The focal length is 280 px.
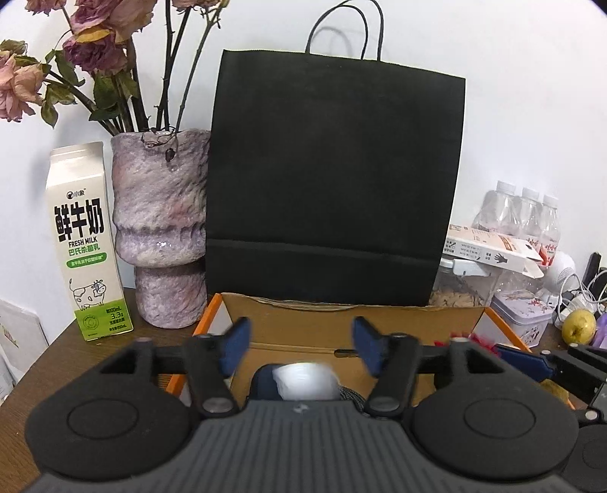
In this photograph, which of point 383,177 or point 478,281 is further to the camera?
point 478,281

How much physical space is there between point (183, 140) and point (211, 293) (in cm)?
16.7

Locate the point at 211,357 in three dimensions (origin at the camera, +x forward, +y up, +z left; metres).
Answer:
(0.085, -0.034, 0.030)

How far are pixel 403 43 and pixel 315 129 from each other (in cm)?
22.4

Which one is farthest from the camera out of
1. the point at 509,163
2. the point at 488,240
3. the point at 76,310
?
the point at 509,163

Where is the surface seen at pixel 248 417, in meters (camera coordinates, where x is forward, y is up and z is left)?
(0.054, -0.037, 0.012)

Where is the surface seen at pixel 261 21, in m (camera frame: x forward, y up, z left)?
(0.289, 0.319, 0.055)

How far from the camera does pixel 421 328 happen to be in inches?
12.14

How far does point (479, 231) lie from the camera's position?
33.4cm

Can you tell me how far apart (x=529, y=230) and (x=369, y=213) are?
33.0 centimetres

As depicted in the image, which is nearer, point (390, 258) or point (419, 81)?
point (419, 81)

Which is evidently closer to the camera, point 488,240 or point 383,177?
point 383,177

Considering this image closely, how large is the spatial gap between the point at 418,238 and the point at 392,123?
0.12 m

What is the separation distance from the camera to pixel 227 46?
0.30m

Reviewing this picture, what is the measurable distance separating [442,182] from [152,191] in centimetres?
29.2

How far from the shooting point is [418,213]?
10.55 inches

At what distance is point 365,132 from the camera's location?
0.810 feet

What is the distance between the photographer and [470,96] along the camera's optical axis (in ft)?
1.05

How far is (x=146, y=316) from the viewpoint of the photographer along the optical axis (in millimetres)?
323

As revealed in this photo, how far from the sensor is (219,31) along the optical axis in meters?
0.29

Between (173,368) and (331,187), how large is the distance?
22.0 cm

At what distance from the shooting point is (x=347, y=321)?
0.995ft

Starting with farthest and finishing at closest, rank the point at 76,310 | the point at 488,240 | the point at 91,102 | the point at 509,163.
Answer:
1. the point at 509,163
2. the point at 488,240
3. the point at 76,310
4. the point at 91,102
